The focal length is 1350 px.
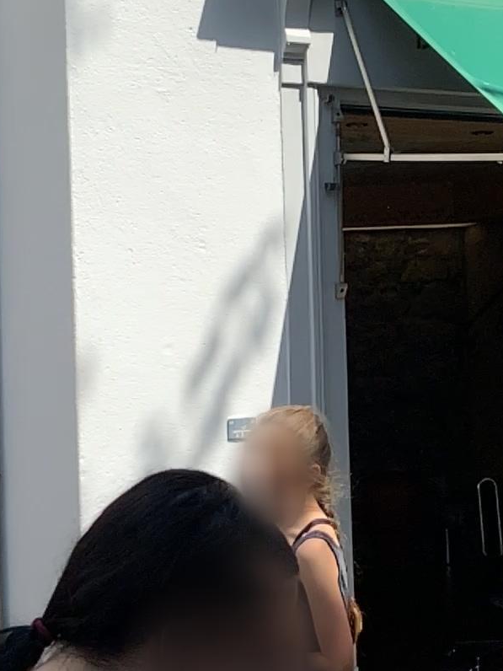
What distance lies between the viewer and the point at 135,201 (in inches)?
176

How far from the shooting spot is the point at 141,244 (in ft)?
14.7

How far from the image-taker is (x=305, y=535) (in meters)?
2.96

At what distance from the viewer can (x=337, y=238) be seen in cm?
487

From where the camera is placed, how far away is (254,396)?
4.65m

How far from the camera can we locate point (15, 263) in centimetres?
458

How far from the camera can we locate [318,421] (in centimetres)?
305

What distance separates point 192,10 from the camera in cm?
456

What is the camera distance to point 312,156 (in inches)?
188
